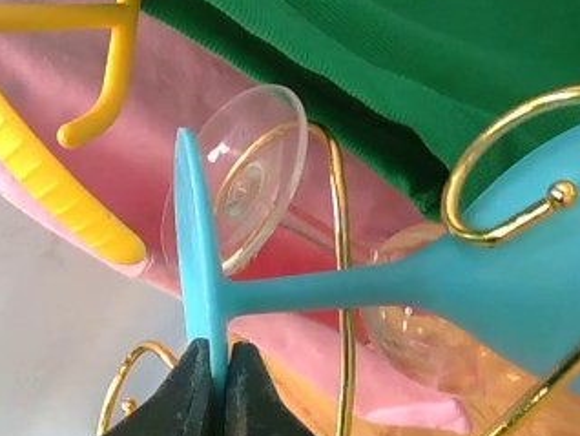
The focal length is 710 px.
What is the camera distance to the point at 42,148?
0.162 meters

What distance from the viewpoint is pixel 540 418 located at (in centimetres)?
48.3

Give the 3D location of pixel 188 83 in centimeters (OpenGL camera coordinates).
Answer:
(-3.8, 5.0, -26.7)

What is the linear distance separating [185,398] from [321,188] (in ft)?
0.502

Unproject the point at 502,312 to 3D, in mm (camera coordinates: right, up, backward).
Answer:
(48, -22, -163)

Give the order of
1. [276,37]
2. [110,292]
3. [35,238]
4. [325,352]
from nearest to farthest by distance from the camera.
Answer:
[276,37], [325,352], [35,238], [110,292]

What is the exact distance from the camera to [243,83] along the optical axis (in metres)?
0.275

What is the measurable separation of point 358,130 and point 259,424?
16.0 cm

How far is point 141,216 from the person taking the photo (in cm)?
25.0

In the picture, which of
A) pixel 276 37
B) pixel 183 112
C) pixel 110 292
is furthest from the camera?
pixel 110 292

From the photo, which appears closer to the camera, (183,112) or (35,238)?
(183,112)

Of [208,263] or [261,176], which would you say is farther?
[261,176]

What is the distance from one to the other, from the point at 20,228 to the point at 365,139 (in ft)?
2.000

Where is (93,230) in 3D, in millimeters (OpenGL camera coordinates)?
(-48, -3, -170)

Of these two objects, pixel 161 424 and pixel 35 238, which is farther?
pixel 35 238

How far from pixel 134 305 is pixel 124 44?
69.7 centimetres

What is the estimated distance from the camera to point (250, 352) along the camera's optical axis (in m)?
0.135

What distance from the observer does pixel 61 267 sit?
79.9cm

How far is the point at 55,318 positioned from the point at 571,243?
29.58 inches

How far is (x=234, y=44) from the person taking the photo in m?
0.225

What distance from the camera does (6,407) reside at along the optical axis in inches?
32.80

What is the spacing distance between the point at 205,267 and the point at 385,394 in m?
0.220

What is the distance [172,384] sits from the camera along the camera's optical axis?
115 millimetres
